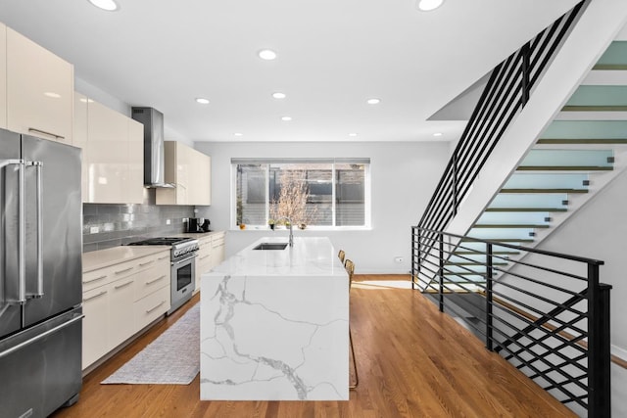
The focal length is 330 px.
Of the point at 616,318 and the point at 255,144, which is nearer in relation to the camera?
the point at 616,318

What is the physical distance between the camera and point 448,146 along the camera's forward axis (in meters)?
6.37

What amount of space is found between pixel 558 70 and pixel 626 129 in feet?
2.86

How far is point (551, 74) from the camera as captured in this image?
7.22ft

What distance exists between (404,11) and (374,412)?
257 cm

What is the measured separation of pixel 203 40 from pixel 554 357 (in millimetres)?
4685

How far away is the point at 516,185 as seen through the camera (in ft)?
10.0

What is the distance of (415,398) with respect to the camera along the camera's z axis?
7.47 feet

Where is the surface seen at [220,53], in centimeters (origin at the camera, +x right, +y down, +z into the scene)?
(-75, -127, 271)

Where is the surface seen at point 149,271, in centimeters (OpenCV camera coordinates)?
(-168, 64, 340)

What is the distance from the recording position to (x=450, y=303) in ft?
15.8

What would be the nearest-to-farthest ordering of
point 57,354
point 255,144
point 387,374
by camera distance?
1. point 57,354
2. point 387,374
3. point 255,144

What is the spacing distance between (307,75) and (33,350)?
2866 mm

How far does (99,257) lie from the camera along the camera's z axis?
2965 millimetres

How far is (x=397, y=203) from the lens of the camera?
6441 millimetres

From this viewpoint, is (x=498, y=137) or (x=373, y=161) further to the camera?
(x=373, y=161)

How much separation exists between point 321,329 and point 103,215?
287 centimetres

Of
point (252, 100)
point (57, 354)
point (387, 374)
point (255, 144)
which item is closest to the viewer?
point (57, 354)

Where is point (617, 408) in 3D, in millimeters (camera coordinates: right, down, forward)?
(2815, 1849, 3084)

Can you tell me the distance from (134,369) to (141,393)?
1.32 ft

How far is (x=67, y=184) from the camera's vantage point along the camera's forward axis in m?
2.11

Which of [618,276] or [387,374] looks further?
[618,276]

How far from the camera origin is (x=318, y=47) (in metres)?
2.62
